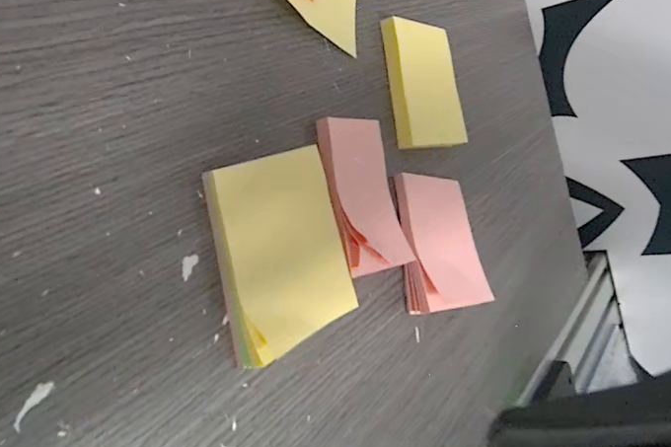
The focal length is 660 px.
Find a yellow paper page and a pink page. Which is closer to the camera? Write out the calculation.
Yellow paper page: at (426, 106), depth ≈ 42.5 cm
Pink page: at (347, 138), depth ≈ 34.8 cm
Depths: 34.8 < 42.5
Answer: pink page
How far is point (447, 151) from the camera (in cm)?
45.7
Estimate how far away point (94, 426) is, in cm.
21.3
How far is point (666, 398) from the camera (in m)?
0.150
